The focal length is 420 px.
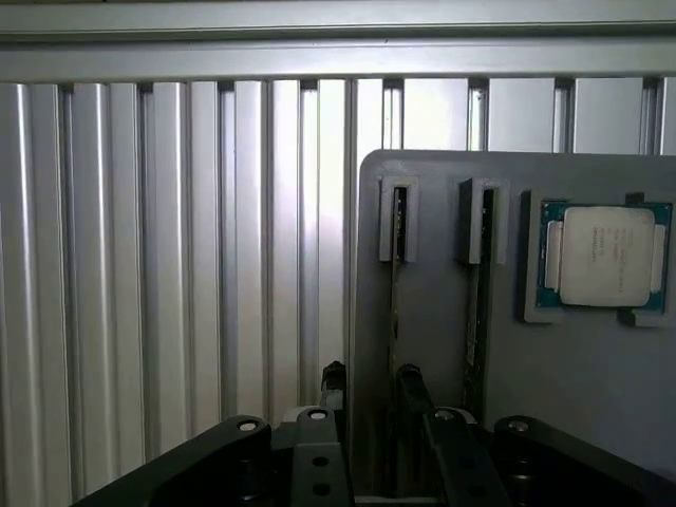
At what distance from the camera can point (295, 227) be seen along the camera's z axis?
20.2 centimetres

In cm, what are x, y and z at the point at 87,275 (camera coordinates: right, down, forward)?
(-12.6, 0.8, 20.8)

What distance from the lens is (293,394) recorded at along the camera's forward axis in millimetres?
206

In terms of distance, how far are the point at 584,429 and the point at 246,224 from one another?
0.607 ft

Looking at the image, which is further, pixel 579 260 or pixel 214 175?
pixel 214 175

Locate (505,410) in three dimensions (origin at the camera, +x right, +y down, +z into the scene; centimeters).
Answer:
(7.8, 7.0, 19.0)

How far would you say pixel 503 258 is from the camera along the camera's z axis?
0.166m

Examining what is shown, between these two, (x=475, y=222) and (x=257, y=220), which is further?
(x=257, y=220)

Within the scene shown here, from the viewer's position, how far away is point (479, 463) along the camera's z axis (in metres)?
0.083

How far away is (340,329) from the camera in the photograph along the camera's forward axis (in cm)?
20.2

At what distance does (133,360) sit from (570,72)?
0.253 metres

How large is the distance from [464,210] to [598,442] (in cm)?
12.5

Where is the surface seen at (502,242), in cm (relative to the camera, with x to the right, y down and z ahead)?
(6.6, -0.6, 16.6)

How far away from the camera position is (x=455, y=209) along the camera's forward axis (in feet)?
0.610

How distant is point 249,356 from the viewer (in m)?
0.206

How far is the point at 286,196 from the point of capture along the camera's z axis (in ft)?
0.661

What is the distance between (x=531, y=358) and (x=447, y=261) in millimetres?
59

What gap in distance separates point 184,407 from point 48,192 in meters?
0.128

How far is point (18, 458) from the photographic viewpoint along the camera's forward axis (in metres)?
0.215

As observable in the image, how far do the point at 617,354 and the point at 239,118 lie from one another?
8.16 inches
